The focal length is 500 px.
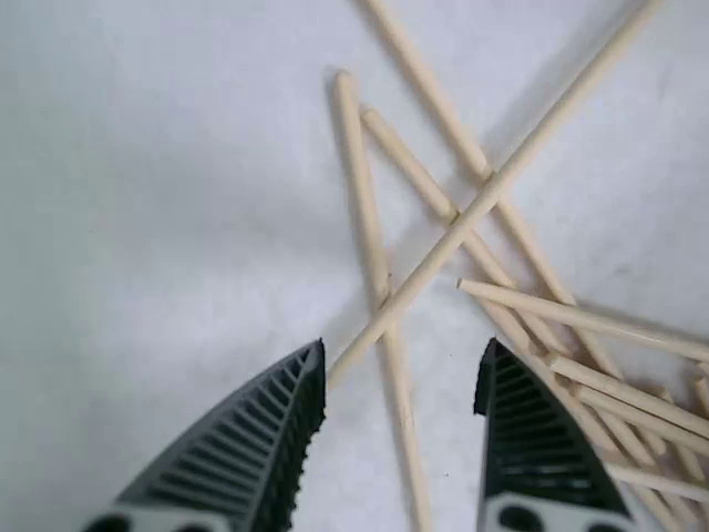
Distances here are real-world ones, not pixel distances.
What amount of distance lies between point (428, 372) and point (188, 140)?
0.109 metres

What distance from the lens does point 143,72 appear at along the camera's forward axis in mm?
143

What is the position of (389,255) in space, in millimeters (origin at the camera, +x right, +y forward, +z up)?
(11, 160, 3)

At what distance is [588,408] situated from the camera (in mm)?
176

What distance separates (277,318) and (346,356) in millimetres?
27

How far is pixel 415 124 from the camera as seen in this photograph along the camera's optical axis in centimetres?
14.6

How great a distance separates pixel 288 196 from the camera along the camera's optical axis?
0.505ft

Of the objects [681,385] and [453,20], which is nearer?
[453,20]

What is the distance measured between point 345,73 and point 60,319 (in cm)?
12.5

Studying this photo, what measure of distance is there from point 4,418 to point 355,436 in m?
0.131

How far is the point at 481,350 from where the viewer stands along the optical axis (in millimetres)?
171

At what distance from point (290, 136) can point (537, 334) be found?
0.102m

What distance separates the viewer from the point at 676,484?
0.186 m

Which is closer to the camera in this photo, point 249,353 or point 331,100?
point 331,100

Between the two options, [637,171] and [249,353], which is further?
[249,353]

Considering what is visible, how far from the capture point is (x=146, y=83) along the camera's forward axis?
0.144 m

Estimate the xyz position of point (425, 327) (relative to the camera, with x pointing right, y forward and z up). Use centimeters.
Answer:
(2.4, 16.8, -2.1)

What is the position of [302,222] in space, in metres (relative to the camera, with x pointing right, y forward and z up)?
(-0.016, 0.157, 0.014)

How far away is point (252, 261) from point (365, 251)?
3.7 centimetres

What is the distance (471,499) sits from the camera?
0.633ft

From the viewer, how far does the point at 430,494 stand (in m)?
0.193
